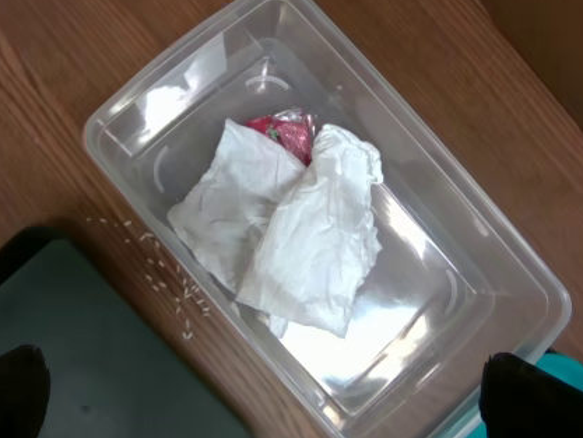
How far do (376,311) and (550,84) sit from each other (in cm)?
28.0

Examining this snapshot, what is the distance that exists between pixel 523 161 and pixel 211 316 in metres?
0.33

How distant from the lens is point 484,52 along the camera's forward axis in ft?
1.47

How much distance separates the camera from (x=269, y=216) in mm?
363

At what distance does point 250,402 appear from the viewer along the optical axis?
0.39m

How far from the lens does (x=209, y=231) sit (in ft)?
1.17

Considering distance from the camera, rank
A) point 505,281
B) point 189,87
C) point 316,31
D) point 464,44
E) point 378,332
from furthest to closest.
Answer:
point 464,44, point 378,332, point 505,281, point 189,87, point 316,31

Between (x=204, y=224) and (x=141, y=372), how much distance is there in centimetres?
13.6

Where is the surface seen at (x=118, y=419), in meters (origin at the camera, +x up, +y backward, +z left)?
(-0.165, -0.368, 0.143)

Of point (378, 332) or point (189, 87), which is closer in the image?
point (189, 87)

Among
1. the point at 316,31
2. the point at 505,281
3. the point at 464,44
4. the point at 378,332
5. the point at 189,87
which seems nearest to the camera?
the point at 316,31

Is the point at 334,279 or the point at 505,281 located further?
the point at 505,281

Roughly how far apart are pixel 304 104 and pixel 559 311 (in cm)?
25.6

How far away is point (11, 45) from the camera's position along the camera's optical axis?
385mm

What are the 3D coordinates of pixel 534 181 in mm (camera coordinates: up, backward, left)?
(36, -441, -230)

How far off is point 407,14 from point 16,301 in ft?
1.44

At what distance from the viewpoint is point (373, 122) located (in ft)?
1.21

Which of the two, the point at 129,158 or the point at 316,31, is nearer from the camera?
the point at 316,31

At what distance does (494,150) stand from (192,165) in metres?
0.28

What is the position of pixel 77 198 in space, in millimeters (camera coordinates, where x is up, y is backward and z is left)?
(18, -381, 184)

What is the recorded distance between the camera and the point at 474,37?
0.45 metres

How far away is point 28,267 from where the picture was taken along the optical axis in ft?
1.21

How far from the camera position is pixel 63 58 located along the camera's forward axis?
390 millimetres
